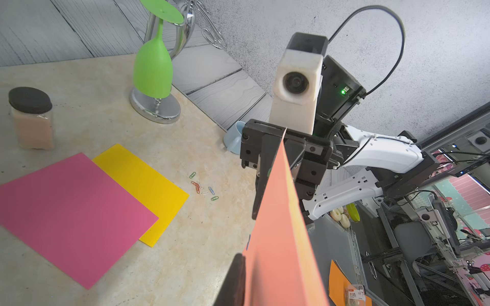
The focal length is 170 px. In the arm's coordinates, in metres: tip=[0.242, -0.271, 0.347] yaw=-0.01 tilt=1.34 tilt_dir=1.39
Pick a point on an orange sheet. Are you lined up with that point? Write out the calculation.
Orange sheet: pixel (283, 281)
Spot straight below the gripper: (251, 259)
Error right in the picture ≈ -0.009 m, ignoring height (the point only appears right of the landing spot because of the viewpoint)
Error up in the picture ≈ -0.017 m
Picture right, in the arm's axes = (cos(yaw), sin(yaw)) = (cos(-0.01), sin(-0.01)) = (1.000, -0.010)
Picture up, in the arm's axes = (-sin(yaw), cos(yaw)) = (0.010, 1.000)
Move = error right × picture right + error up × picture up = -0.009 × (1.000, -0.010) + (-0.017) × (0.010, 1.000) = (-0.009, -0.017) m
Goal = tip + move = (0.242, -0.271) + (-0.009, -0.017) = (0.233, -0.288) m
Distance to move = √((-0.009)² + (-0.017)²) = 0.019 m
Lined up (within 0.02 m)? 0.019 < 0.02, so yes
